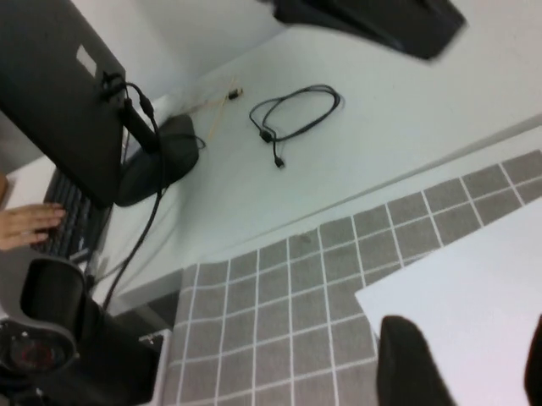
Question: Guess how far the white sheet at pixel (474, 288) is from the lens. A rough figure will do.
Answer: 42 cm.

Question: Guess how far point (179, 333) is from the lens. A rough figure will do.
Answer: 57 cm.

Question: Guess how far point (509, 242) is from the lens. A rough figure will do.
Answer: 43 cm.

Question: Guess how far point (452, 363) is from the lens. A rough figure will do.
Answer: 39 cm.

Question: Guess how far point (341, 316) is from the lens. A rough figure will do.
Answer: 47 cm.

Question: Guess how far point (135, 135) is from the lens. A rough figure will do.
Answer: 94 cm.

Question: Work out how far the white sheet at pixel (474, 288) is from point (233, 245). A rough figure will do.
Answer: 30 cm.

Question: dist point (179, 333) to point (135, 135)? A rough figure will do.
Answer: 48 cm.

